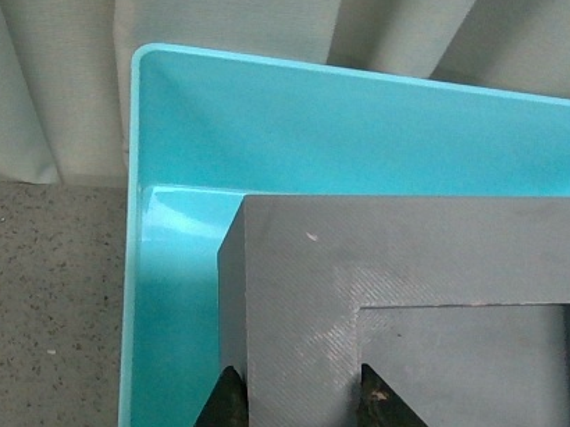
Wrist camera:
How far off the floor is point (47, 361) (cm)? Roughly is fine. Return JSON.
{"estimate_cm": 0}
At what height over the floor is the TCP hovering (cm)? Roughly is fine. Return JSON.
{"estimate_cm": 19}
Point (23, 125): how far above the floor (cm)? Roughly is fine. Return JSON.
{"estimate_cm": 5}
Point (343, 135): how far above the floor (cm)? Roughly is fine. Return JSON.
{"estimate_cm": 7}
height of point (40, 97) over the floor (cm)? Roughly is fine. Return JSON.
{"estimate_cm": 6}
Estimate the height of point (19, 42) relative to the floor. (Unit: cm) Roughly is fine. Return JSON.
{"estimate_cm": 10}
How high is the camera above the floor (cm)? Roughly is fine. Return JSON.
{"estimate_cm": 29}
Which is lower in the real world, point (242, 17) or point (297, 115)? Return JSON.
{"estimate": "point (297, 115)"}
